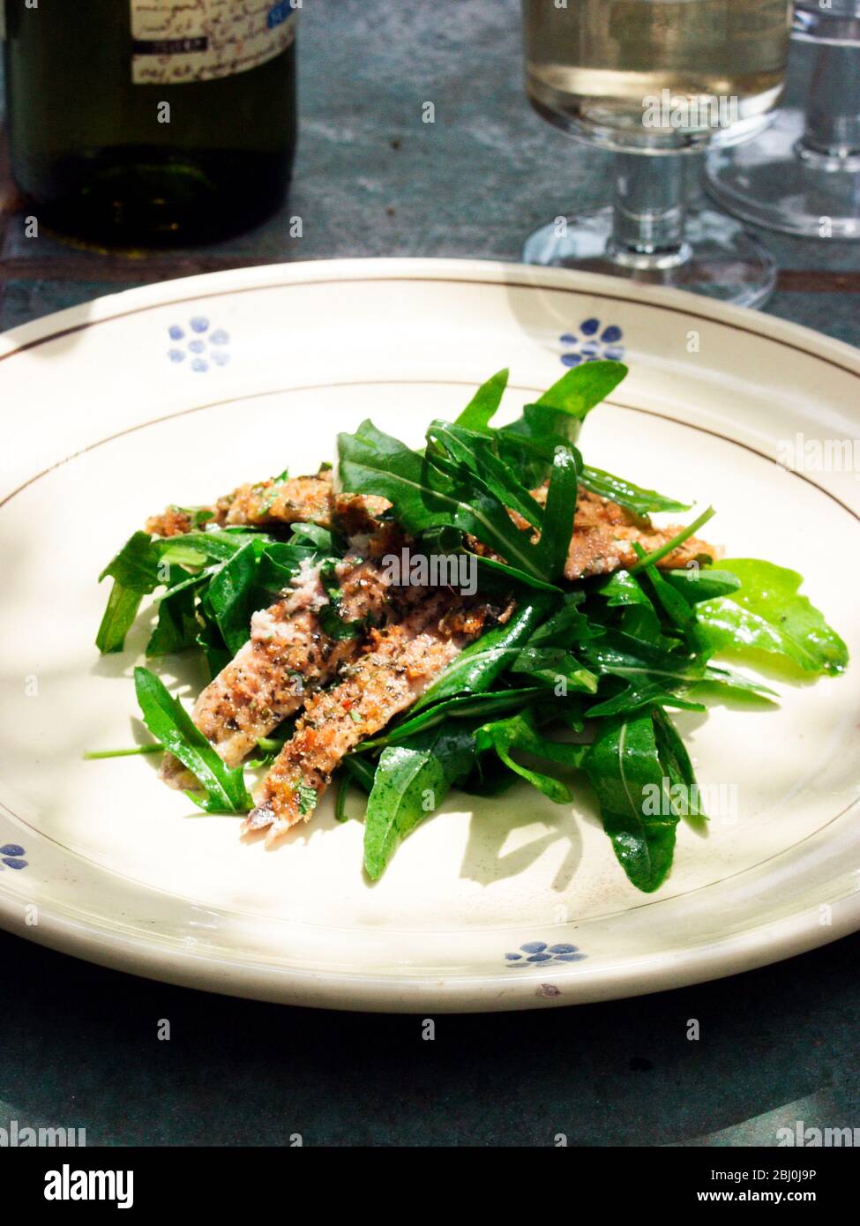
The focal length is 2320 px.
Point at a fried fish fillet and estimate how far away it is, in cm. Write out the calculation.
Pixel: (362, 706)
Edge pixels: (244, 832), (460, 599)
Span in the image = √((460 - 244)² + (832 - 599)²) = 318 px
True span ≈ 6.3 cm
Depth = focal length · true span / span in the image = 2320 · 6.3 / 318 = 46.0 cm
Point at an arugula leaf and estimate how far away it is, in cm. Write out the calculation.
Pixel: (430, 494)
Edge pixels: (338, 440), (539, 565)
Span in the image = √((539 - 338)² + (565 - 440)²) = 237 px
True span ≈ 4.8 cm
Depth = focal length · true span / span in the image = 2320 · 4.8 / 237 = 47.0 cm
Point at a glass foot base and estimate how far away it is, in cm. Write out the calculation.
Pixel: (684, 270)
Edge pixels: (527, 241), (775, 270)
Span in the image = √((775 - 527)² + (270 - 241)²) = 250 px
True span ≈ 7.6 cm
Depth = focal length · true span / span in the image = 2320 · 7.6 / 250 = 70.5 cm
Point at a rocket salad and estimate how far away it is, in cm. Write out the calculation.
Pixel: (452, 631)
Edge pixels: (97, 644), (827, 625)
Span in the image = √((827 - 97)² + (644 - 625)²) = 730 px
True span ≈ 14.8 cm
Depth = focal length · true span / span in the image = 2320 · 14.8 / 730 = 47.0 cm
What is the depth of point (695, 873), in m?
0.443
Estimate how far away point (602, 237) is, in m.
0.718
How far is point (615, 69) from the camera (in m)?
0.611
